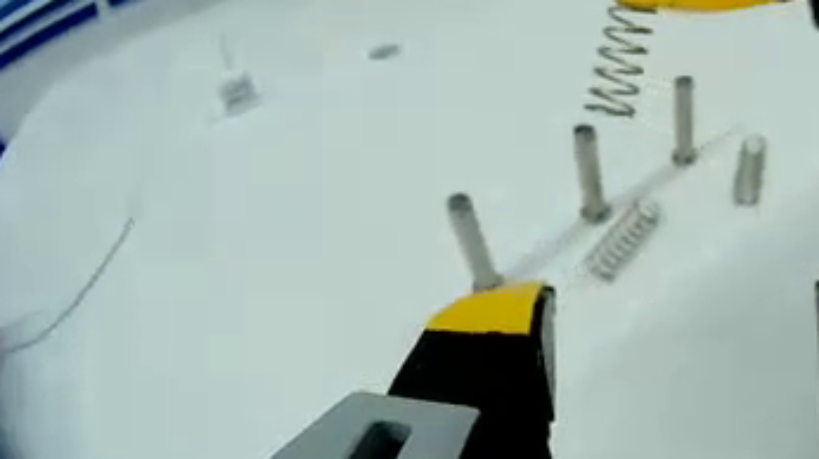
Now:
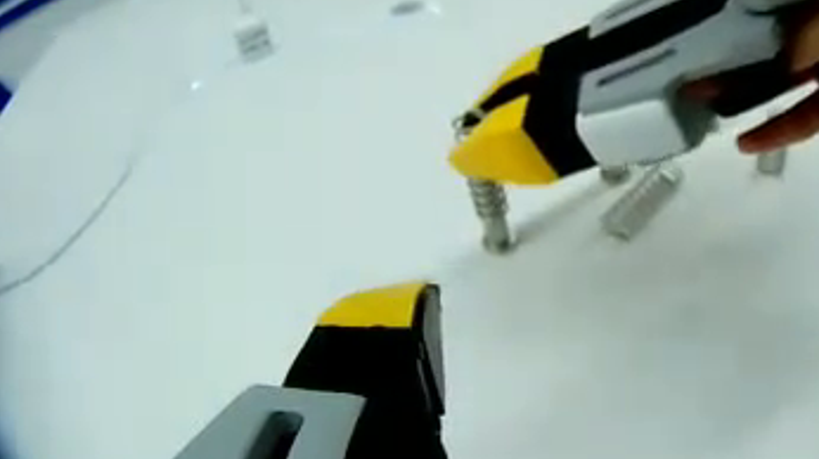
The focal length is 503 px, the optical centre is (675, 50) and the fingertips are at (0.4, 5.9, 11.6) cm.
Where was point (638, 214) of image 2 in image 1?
[620, 253]
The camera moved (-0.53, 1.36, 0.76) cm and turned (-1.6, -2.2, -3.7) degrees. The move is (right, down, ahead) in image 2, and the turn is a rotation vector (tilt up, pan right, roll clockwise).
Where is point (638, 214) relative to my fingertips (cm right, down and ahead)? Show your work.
In image 1: (620, 253)
Lens distortion: too large to triangulate
Depth ≈ 23.1 cm
Right of the camera ≈ -1.8 cm
Down from the camera ≈ 7.8 cm
From the fingertips = (right, down, depth) - fingertips = (-1.8, 7.8, 23.1) - (0.4, 5.9, 11.6) = (-2.2, 1.9, 11.5) cm
Between the fingers? no
